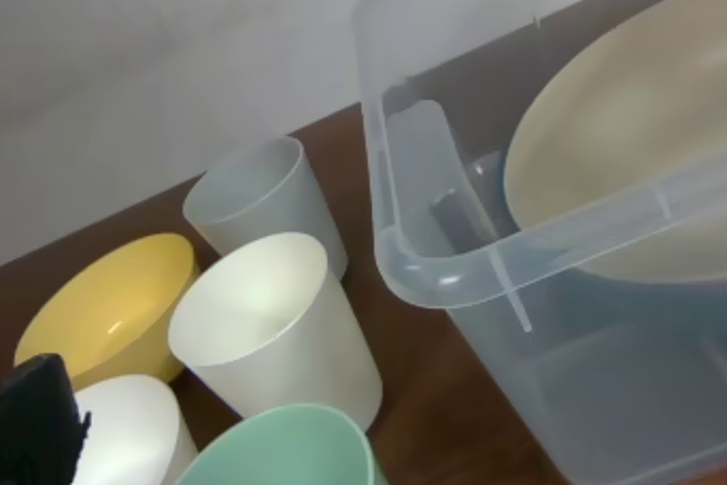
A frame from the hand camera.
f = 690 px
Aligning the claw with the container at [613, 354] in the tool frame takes 2.3 inches to the right and 2.7 inches down.
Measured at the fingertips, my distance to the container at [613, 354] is 4.8 inches.
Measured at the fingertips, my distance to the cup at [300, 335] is 7.2 inches.
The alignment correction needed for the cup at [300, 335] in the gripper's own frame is 1.7 inches to the left and 4.4 inches down.
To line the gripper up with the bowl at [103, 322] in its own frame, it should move 8.1 inches to the left and 9.1 inches down.
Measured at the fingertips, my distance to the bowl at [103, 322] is 16.5 inches.
